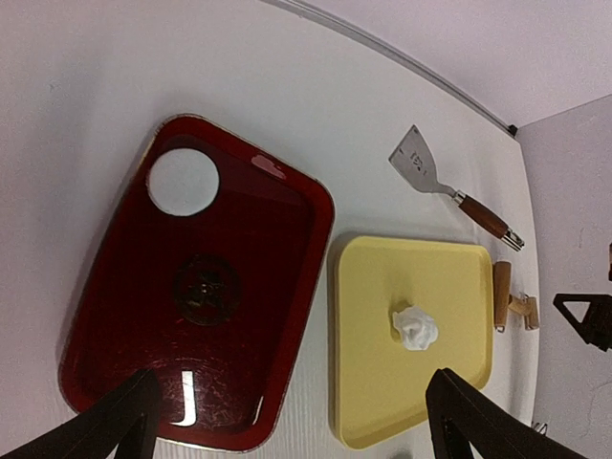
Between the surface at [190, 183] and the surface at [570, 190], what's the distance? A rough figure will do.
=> 31 inches
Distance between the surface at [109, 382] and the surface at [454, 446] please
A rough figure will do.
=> 9 inches
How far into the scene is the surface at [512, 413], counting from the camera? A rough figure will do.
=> 19 inches
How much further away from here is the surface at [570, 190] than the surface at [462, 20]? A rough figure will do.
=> 7 inches
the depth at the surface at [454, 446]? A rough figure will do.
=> 3 inches
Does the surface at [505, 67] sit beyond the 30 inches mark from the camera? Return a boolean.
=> false
